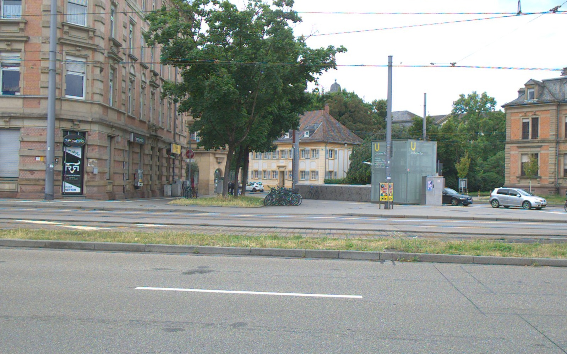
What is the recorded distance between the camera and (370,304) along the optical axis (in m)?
6.75

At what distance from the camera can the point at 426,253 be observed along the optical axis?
1004 cm

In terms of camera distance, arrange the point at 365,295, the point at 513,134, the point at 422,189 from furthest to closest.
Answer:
the point at 513,134
the point at 422,189
the point at 365,295

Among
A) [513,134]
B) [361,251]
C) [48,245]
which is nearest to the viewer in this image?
[361,251]

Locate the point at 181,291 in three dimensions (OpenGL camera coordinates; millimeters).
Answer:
(-1307, -1406, -7415)

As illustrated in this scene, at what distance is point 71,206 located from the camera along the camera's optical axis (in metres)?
25.6

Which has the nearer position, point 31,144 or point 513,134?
point 31,144

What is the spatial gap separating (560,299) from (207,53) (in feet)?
78.2

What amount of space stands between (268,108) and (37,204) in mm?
14339

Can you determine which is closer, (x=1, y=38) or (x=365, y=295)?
(x=365, y=295)

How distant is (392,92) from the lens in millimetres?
29100

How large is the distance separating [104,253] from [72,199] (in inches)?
783

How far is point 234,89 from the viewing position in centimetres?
2792

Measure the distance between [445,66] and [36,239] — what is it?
1504cm

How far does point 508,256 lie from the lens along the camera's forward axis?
9.90 meters

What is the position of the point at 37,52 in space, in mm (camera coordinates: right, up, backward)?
(-12217, 5897, -28574)

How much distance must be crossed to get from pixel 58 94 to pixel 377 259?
23351mm

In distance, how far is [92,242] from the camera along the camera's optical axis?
36.5ft

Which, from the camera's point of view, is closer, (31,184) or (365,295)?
(365,295)

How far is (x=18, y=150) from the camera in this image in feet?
94.6

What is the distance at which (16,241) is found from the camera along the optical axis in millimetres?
11164

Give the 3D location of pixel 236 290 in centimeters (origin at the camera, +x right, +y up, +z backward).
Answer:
(-60, -140, -739)

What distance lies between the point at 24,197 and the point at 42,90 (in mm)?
5118
